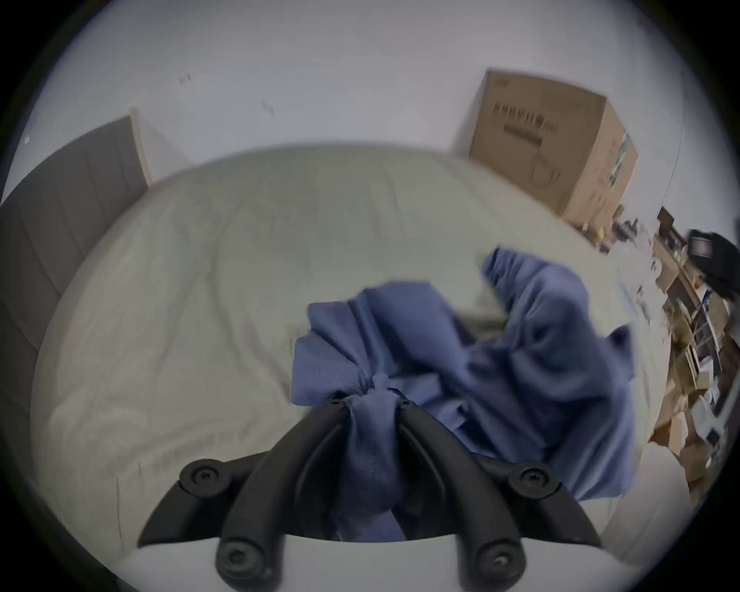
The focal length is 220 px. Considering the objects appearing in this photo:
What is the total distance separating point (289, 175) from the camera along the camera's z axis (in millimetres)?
409

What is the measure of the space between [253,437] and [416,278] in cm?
21.3

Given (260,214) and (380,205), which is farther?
(380,205)

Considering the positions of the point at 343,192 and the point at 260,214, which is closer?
the point at 260,214

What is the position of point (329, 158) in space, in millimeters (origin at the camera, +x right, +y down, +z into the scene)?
(-111, -378, 515)

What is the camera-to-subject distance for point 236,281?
0.205 m

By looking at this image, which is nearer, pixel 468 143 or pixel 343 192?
pixel 343 192

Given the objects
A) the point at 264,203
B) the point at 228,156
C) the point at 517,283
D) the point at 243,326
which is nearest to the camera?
the point at 243,326

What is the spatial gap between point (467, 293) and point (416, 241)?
101 millimetres

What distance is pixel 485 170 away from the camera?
0.735 metres

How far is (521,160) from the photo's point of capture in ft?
1.983

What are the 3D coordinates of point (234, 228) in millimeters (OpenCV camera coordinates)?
(-196, -99, 267)

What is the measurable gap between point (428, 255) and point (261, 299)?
0.199 metres

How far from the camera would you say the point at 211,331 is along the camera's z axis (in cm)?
16.4

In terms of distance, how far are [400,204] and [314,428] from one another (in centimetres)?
35.9

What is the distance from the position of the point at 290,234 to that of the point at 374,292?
169mm

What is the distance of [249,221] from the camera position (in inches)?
11.01

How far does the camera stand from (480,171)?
690 mm

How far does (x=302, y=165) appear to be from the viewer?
46.3 cm

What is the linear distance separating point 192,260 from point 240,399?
0.200 m

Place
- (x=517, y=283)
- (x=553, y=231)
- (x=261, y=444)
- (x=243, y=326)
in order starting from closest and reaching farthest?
(x=261, y=444), (x=243, y=326), (x=517, y=283), (x=553, y=231)

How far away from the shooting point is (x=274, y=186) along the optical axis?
367mm

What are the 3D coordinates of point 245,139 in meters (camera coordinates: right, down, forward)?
(-0.487, -0.616, 0.617)
